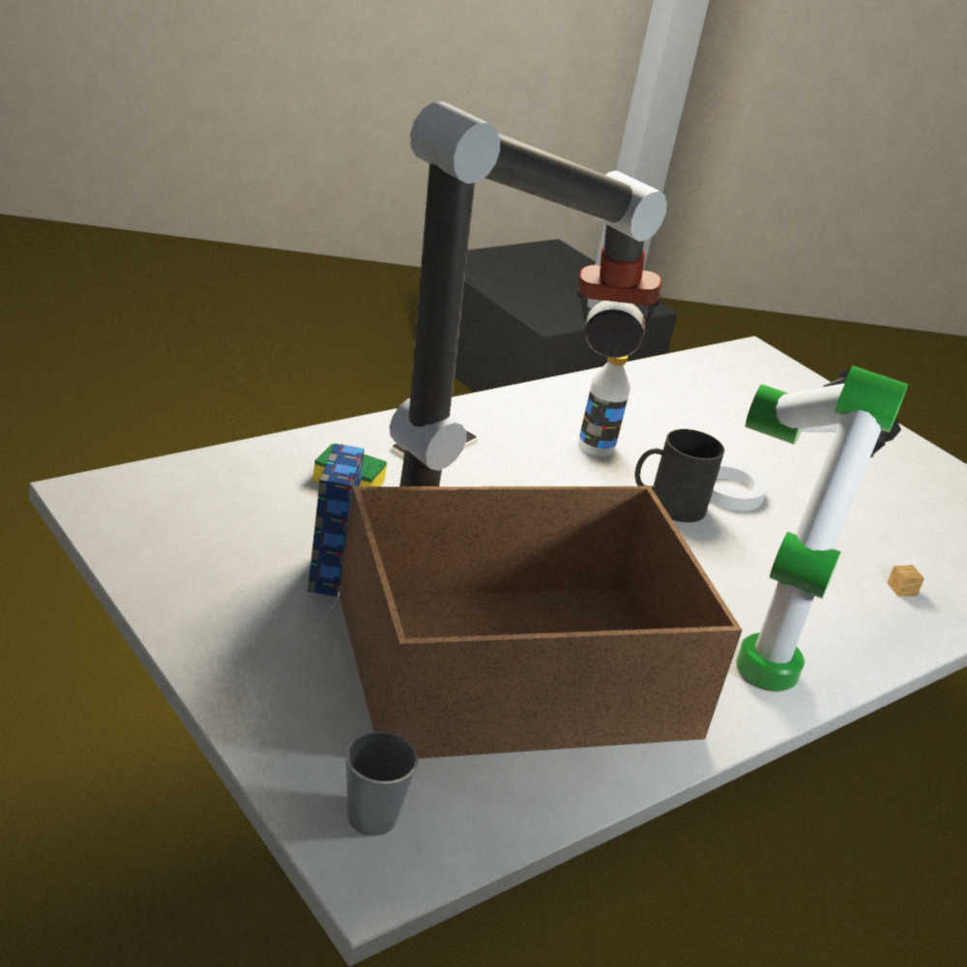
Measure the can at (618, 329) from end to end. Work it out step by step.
True size: about 8.2 cm
Opposite edges: (586, 326), (643, 333)
Size in the image = sqrt((643 - 586)^2 + (333 - 326)^2) = 57 px
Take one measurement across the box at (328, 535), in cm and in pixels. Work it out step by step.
True size: about 19.6 cm
Opposite edges: (318, 593), (346, 445)
Size in the image = sqrt((346 - 318)^2 + (593 - 445)^2) = 151 px
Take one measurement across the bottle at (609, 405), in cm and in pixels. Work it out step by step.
True size: about 6.2 cm
Opposite edges: (587, 400), (625, 409)
Size in the image = sqrt((625 - 587)^2 + (409 - 400)^2) = 39 px
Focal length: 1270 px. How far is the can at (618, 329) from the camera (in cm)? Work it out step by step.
Depth = focal length * true size / size in the image = 1270 * 8.2 / 57 = 182.7 cm
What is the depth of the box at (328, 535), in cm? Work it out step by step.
Depth = focal length * true size / size in the image = 1270 * 19.6 / 151 = 164.8 cm
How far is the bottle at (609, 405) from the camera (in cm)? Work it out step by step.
Depth = focal length * true size / size in the image = 1270 * 6.2 / 39 = 201.9 cm
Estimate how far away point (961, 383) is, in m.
4.365
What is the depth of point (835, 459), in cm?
155.5
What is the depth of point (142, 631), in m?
1.535
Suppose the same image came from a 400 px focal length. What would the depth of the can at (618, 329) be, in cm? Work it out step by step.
Depth = focal length * true size / size in the image = 400 * 8.2 / 57 = 57.5 cm
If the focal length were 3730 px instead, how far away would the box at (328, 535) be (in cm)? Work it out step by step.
Depth = focal length * true size / size in the image = 3730 * 19.6 / 151 = 484.2 cm
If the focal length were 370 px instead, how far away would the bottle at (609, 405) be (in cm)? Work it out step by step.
Depth = focal length * true size / size in the image = 370 * 6.2 / 39 = 58.8 cm
